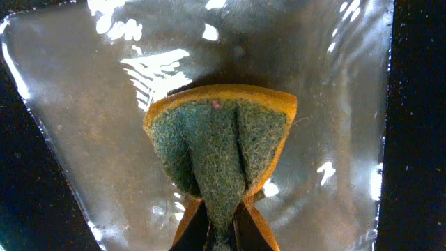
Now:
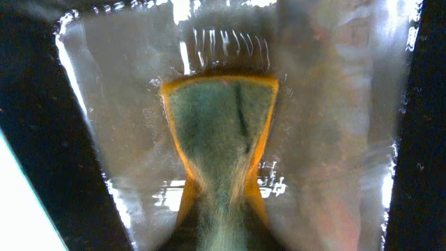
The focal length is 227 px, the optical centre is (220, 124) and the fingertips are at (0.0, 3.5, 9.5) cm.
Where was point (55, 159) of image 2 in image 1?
[10, 172]
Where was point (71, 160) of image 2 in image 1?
[30, 174]
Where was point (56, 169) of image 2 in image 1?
[12, 182]
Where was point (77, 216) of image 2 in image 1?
[33, 228]
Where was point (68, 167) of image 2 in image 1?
[27, 181]
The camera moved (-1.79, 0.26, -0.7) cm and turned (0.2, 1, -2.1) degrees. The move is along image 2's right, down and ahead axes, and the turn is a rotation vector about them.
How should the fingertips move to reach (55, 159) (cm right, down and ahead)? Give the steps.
In image 1: (10, 172)
Lens distortion: small
Without the rotation = (10, 172) rotated by (-0.2, -1, 2.1) degrees = (1, 166)
Parallax in x = 1 - 55 = -54 px
Pixels from centre = 1 - 220 = -219 px
Depth = (focal length · move right - pixels from centre · move ahead) / parallax = (227 · (-1.79) - (-219) · (-0.7)) / (-54) = (-406.33 - 153.3) / (-54) = -559.63 / (-54) = 10.4 cm
Right of the camera = (x - centre x) · depth / focal length = (55 - 220) · 10.4 / 227 = -7.6 cm
Down from the camera = (y - centre y) · depth / focal length = (159 - 124) · 10.4 / 227 = 1.6 cm
From the fingertips = (right, down, depth) - fingertips = (-7.6, 1.6, 10.4) - (0.0, 3.5, 9.5) = (-7.6, -1.9, 0.9) cm
If I closed now, would that point be between the fingertips? no
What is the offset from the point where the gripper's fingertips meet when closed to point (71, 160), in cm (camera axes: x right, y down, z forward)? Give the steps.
In image 1: (30, 174)
Lens distortion: small
Without the rotation = (30, 174) rotated by (-0.2, -1, 2.1) degrees = (21, 168)
Parallax in x = 21 - 71 = -50 px
Pixels from centre = 21 - 220 = -199 px
Depth = (focal length · move right - pixels from centre · move ahead) / parallax = (227 · (-1.79) - (-199) · (-0.7)) / (-50) = (-406.33 - 139.3) / (-50) = -545.63 / (-50) = 10.9 cm
Right of the camera ≈ -7.3 cm
Down from the camera ≈ 1.8 cm
From the fingertips = (right, down, depth) - fingertips = (-7.3, 1.8, 10.9) - (0.0, 3.5, 9.5) = (-7.3, -1.7, 1.4) cm
If I closed now, would that point be between the fingertips? no
